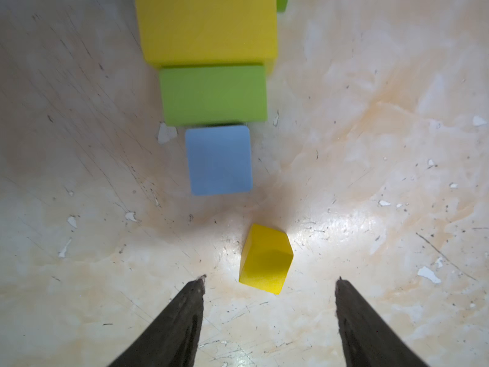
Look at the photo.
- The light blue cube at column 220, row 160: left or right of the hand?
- Left.
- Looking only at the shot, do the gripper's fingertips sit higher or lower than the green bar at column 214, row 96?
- Lower.
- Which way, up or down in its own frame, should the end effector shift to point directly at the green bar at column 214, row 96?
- Up.
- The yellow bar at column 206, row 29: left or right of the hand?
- Left.
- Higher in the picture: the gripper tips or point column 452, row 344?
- The gripper tips.
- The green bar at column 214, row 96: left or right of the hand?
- Left.
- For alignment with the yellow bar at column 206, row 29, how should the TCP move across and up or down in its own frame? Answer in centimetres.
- Left by 2.5cm, up by 10.1cm.
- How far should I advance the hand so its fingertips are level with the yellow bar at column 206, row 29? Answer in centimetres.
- Approx. 4.3cm.
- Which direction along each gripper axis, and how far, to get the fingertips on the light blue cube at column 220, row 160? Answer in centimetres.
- Left by 2.2cm, up by 4.9cm, forward by 3.0cm.
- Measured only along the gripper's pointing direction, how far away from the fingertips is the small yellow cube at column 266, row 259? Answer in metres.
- Approx. 0.020m.
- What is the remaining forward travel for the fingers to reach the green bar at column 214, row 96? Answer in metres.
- Approx. 0.041m.
